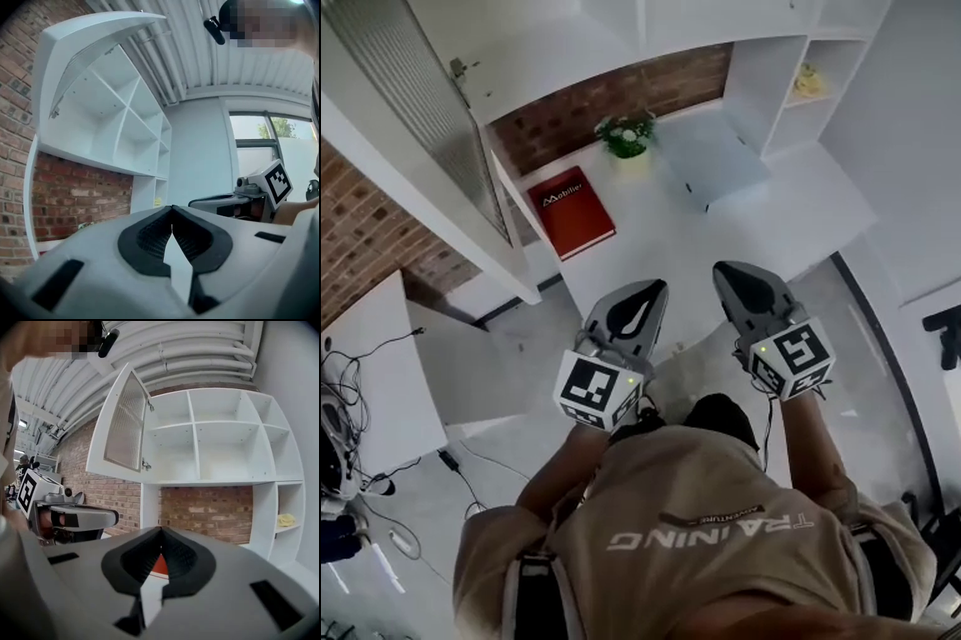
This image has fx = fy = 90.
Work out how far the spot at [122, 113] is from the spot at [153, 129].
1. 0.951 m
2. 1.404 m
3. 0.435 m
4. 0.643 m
3
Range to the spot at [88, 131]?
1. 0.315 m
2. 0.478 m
2
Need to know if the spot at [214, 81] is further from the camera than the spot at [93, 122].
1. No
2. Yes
2
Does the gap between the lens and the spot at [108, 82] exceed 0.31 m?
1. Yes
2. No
1
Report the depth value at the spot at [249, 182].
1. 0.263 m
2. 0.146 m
2
